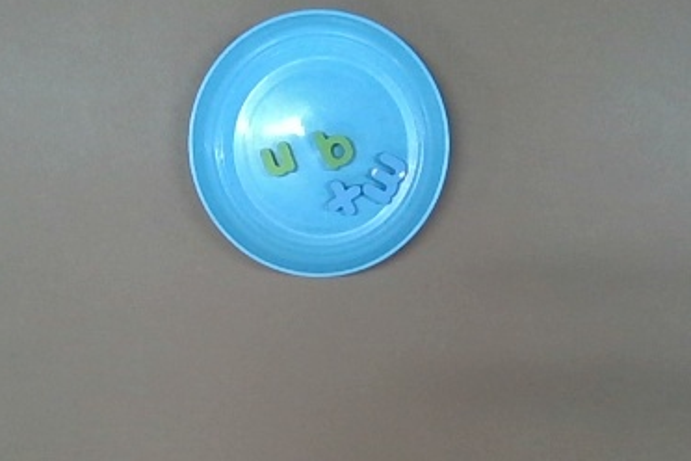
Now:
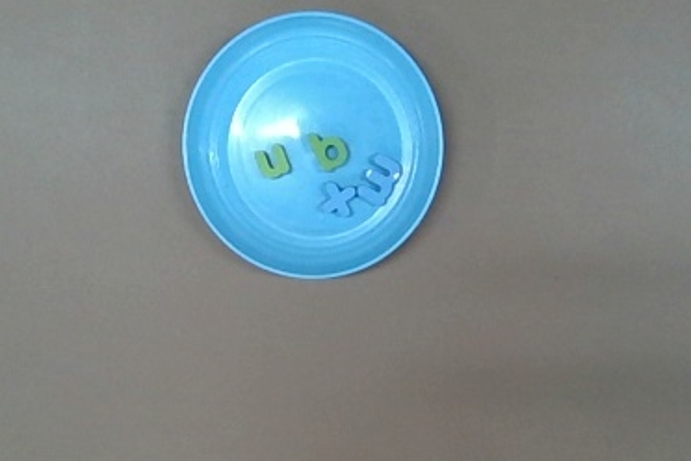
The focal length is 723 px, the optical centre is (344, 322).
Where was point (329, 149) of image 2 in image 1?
[335, 147]
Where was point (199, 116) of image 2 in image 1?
[205, 113]
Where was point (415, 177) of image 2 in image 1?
[420, 176]
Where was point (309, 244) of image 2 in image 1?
[314, 242]
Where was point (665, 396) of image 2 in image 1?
[669, 397]
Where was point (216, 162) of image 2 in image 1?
[222, 160]
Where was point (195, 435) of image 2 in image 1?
[199, 433]
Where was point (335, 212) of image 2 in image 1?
[340, 211]
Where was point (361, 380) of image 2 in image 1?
[365, 378]
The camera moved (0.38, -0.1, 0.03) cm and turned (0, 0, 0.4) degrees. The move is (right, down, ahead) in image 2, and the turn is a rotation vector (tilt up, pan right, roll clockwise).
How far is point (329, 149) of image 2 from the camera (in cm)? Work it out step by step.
Match in image 1: (335, 147)
Lens distortion: small
Corrected for the turn = (335, 147) rotated by (0, 0, -0.4) degrees = (334, 147)
Shift in x = 334 - 329 = 5 px, too small to triangulate
Depth by eye ≈ 56.5 cm
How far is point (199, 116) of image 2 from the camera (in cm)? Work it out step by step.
Match in image 1: (205, 113)
Lens distortion: small
Corrected for the turn = (205, 113) rotated by (0, 0, -0.4) degrees = (204, 114)
Shift in x = 204 - 199 = 5 px, too small to triangulate
Depth by eye ≈ 55.4 cm
